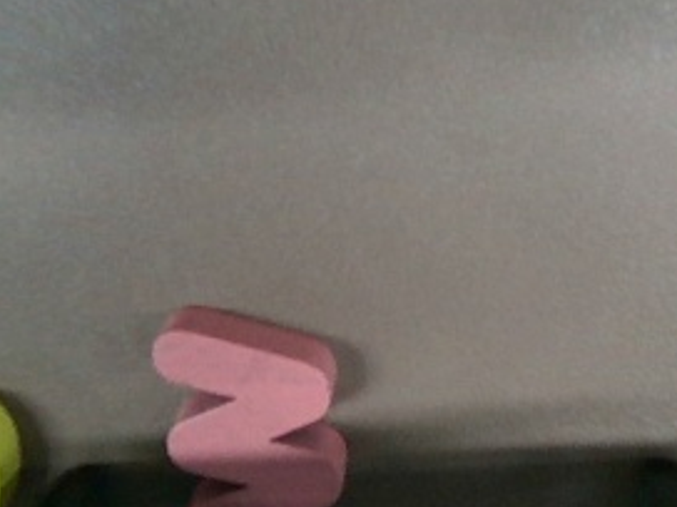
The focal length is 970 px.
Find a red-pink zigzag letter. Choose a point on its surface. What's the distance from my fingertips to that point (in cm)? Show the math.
Where the fingertips would meet: at (377, 483), depth: about 16.4 cm
Red-pink zigzag letter: at (250, 433), depth: about 13.6 cm
Ahead = object depth - fingertip depth = 13.6 - 16.4 = -2.8 cm
Right of the fingertips: about -1.6 cm
Down from the fingertips: about -1.7 cm
Distance = sqrt(ahead^2 + right^2 + down^2) = sqrt((-2.8)^2 + (-1.6)^2 + (-1.7)^2) = 3.6 cm
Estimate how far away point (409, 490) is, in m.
0.15
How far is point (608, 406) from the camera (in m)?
0.14
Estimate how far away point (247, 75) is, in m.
0.13
